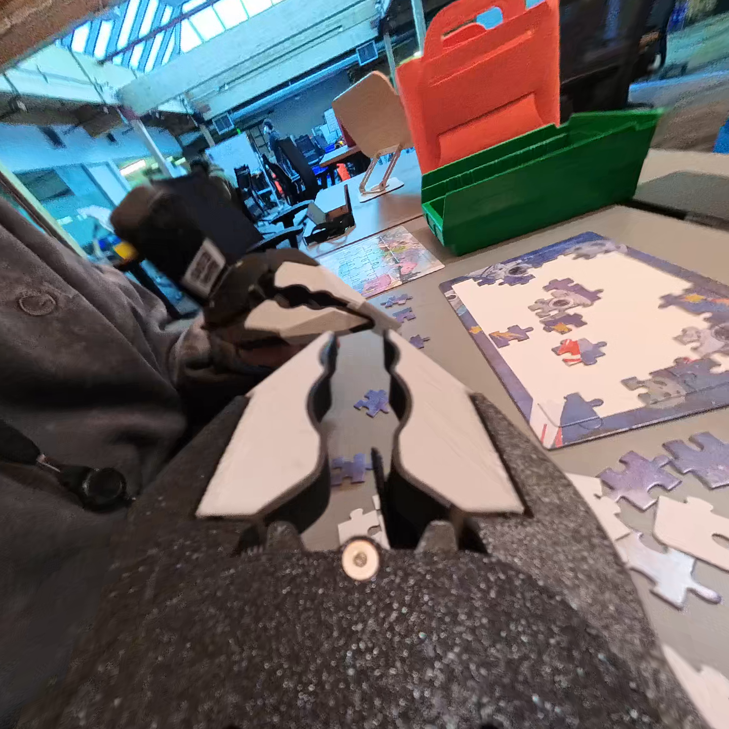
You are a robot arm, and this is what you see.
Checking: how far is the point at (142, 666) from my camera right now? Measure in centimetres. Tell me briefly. Seen from the camera, the point at (142, 666) lies at a depth of 4.1 cm.
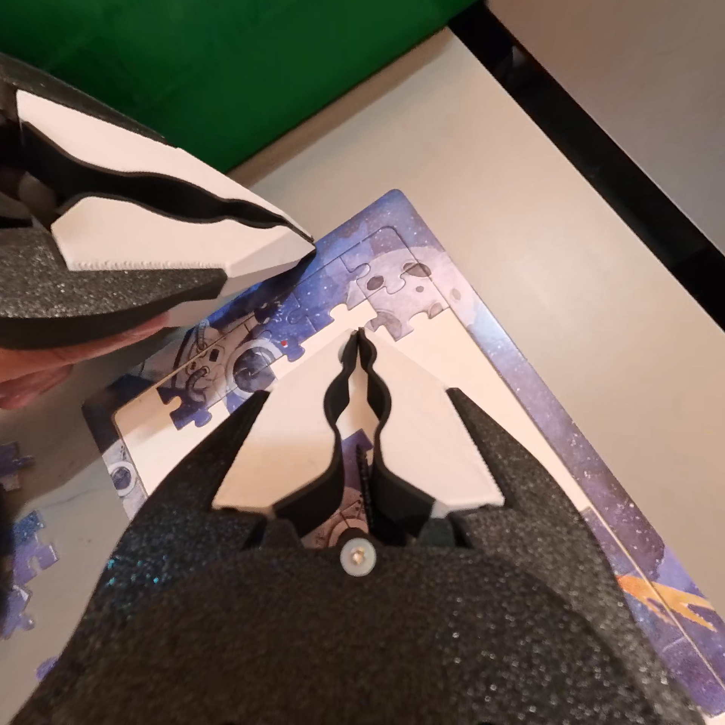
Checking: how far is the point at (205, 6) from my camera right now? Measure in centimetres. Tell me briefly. Seen from the camera, the point at (205, 6) lies at a depth of 10.7 cm.
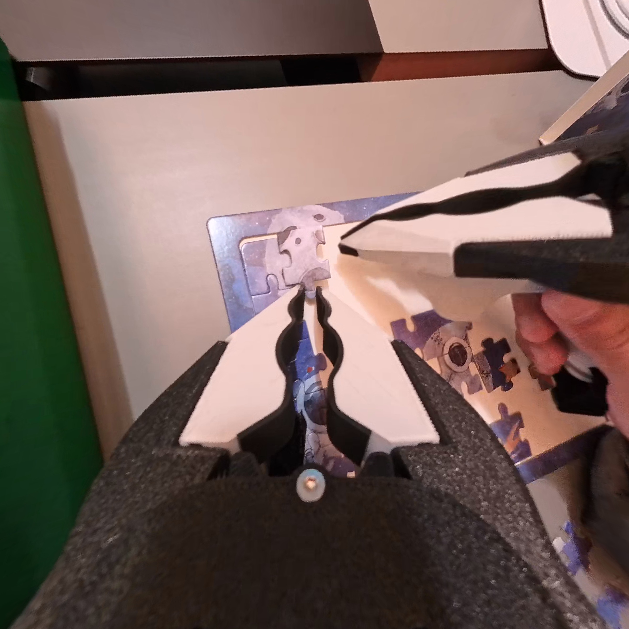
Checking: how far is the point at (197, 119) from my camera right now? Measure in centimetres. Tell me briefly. Seen from the camera, the point at (197, 119) lies at a depth of 15.3 cm.
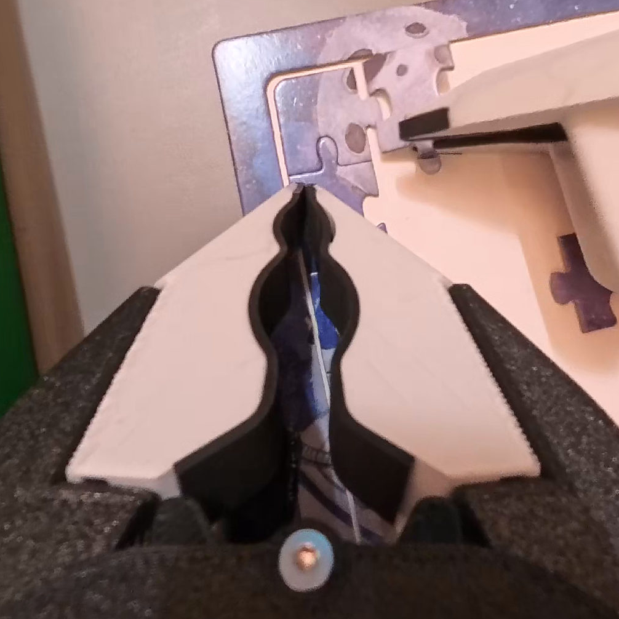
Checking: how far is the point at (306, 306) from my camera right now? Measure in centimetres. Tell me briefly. Seen from the camera, the point at (306, 306) lies at a depth of 15.6 cm.
